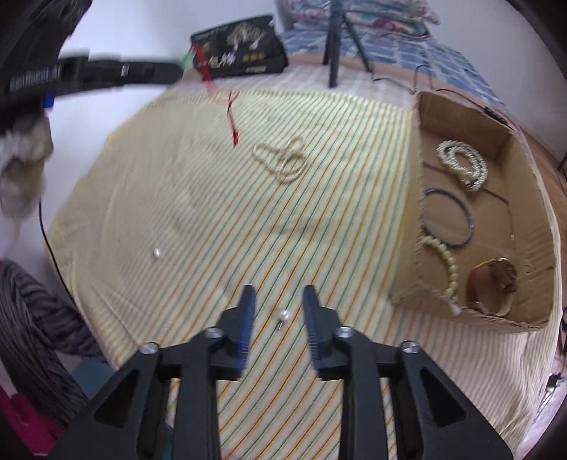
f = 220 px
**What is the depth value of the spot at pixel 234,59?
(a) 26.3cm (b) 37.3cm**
b

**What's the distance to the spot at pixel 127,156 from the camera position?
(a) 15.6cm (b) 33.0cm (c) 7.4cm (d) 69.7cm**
b

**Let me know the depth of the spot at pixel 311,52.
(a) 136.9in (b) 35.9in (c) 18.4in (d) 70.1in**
c

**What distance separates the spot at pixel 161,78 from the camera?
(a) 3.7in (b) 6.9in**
a

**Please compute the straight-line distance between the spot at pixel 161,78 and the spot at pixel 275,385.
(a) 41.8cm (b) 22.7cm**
b

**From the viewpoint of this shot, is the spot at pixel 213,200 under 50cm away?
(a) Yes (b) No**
a

